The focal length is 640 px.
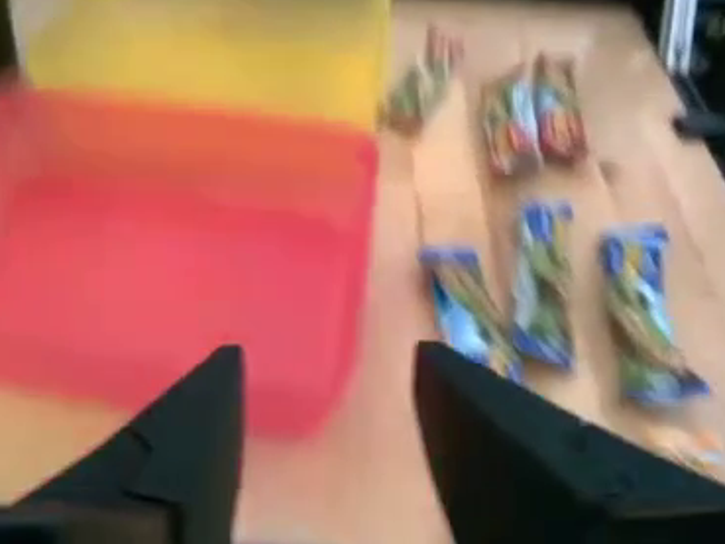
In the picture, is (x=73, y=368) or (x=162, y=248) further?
(x=162, y=248)

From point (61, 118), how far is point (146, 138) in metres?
0.058

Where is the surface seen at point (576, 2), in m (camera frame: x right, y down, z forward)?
(0.221, -0.283, 0.696)

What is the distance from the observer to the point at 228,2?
0.541m

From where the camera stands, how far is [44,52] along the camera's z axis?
0.441 m

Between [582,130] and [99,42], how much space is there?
397 millimetres

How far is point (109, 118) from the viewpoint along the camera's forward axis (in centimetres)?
39.9

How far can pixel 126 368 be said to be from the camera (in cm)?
31.5

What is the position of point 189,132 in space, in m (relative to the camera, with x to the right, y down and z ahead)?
(-0.114, -0.092, 0.406)

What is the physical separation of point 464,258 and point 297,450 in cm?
16.7

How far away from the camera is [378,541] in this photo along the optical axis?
31.6 cm

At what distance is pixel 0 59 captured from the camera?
1.607ft

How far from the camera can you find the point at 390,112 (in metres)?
0.525

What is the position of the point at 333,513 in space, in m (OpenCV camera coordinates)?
(-0.016, 0.120, 0.320)

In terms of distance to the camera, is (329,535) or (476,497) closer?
(476,497)

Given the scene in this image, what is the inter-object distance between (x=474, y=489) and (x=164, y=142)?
0.377 meters

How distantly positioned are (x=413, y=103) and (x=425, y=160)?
0.060m

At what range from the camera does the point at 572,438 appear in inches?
2.92

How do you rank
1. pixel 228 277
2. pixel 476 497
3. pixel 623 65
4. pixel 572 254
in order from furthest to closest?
pixel 623 65 → pixel 572 254 → pixel 228 277 → pixel 476 497

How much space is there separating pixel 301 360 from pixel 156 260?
0.118m

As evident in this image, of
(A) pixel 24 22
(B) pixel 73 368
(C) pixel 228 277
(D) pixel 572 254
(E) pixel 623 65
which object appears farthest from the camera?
(E) pixel 623 65

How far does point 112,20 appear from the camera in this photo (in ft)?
1.693
